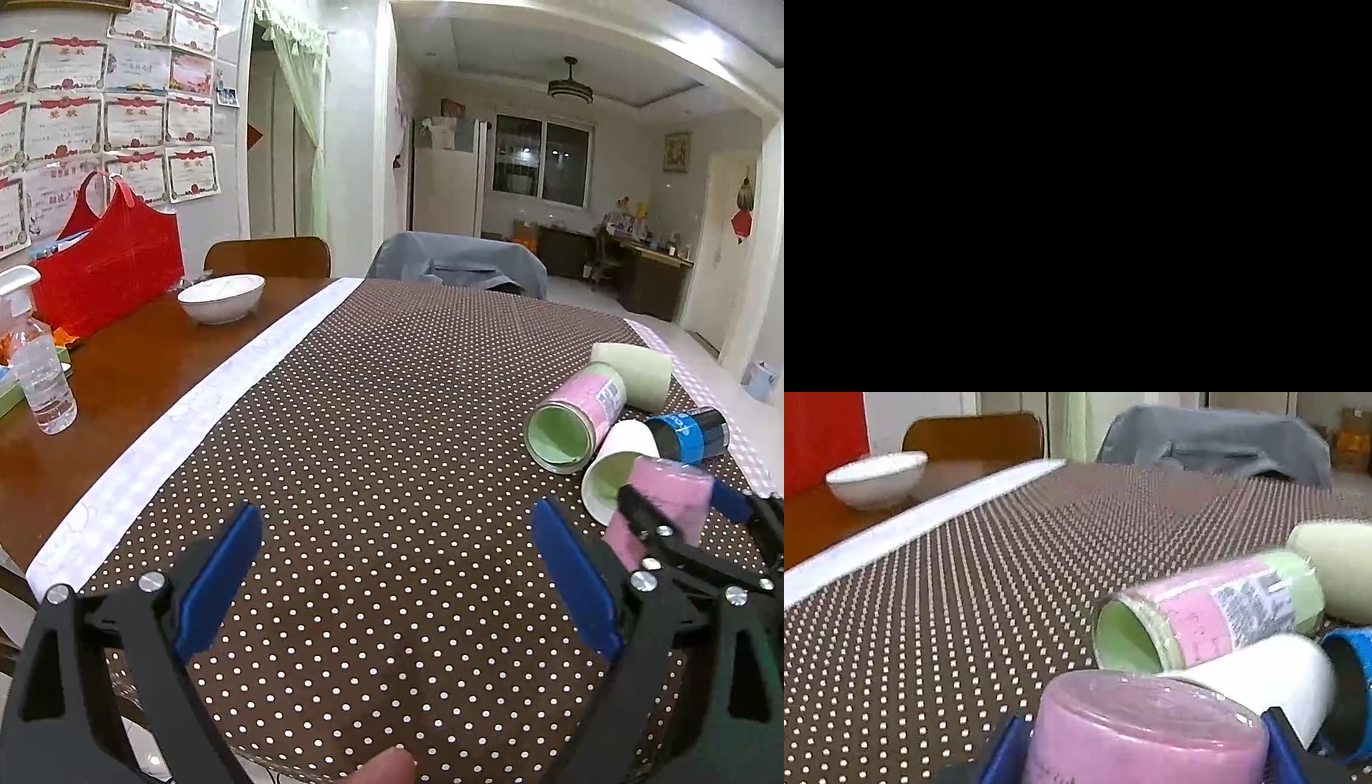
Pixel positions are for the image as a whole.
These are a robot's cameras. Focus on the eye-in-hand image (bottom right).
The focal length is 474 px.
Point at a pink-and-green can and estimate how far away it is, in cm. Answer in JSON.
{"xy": [1208, 616], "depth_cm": 23.6}
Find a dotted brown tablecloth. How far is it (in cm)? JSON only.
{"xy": [872, 679], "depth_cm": 27.1}
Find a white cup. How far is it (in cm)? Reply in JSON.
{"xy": [1276, 679], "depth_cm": 18.6}
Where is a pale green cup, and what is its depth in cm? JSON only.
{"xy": [1362, 570], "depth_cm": 30.3}
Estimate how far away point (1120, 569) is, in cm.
42.2
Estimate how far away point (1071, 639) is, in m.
0.32
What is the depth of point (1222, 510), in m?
0.58
